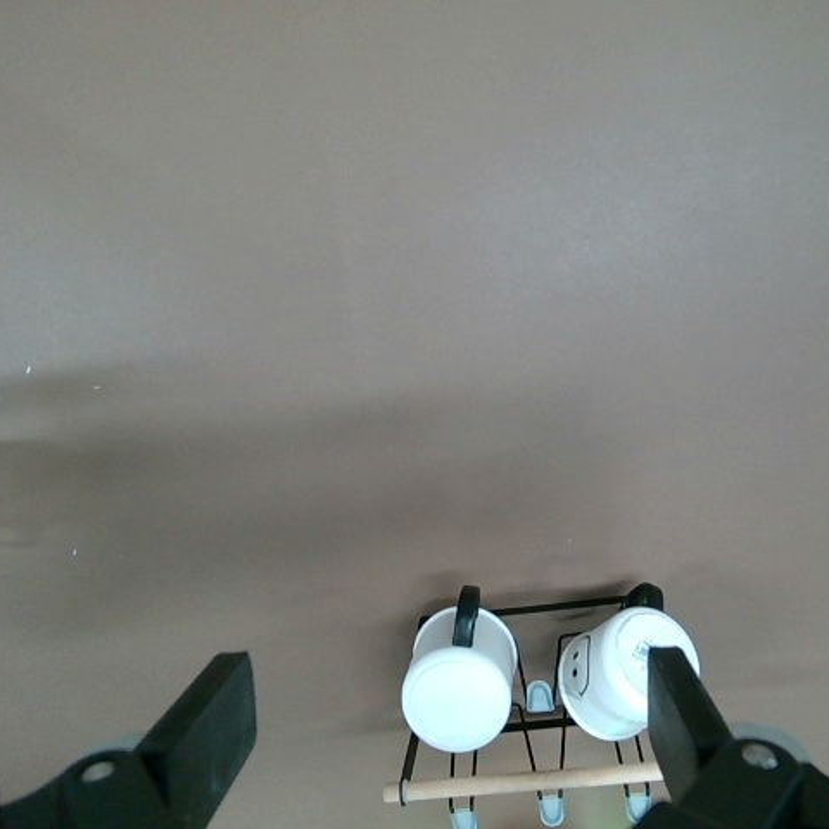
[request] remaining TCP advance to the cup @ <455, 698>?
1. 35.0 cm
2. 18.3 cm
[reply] 1
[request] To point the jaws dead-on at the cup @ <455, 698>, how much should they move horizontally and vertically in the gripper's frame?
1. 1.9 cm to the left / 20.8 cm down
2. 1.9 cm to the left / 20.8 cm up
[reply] 1
